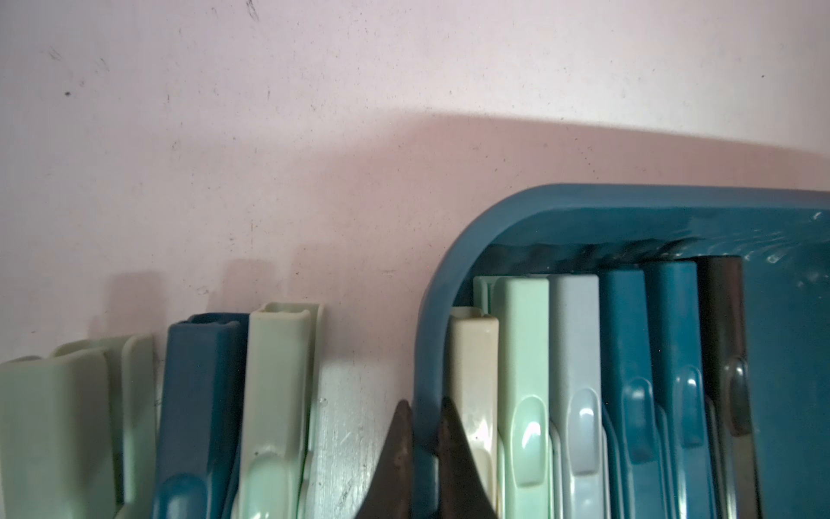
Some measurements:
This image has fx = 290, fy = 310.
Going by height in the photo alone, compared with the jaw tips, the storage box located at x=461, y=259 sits higher.
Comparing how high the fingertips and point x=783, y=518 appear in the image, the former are higher.
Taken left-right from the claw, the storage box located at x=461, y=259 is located 14 mm to the right.
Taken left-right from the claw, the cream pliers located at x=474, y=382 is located 23 mm to the right.
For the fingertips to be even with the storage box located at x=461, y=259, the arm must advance 16 mm.
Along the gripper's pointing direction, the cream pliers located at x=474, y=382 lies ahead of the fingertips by 19 mm.
